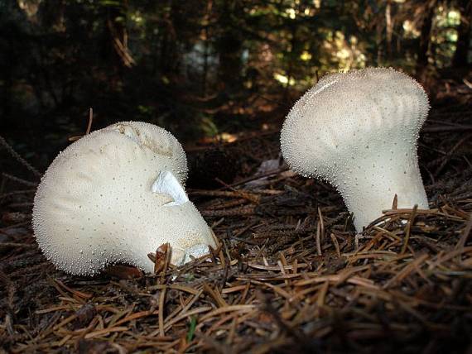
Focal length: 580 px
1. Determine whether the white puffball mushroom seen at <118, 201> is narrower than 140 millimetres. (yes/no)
yes
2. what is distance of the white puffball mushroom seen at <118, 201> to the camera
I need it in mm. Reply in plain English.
It's roughly 218 millimetres from the lens.
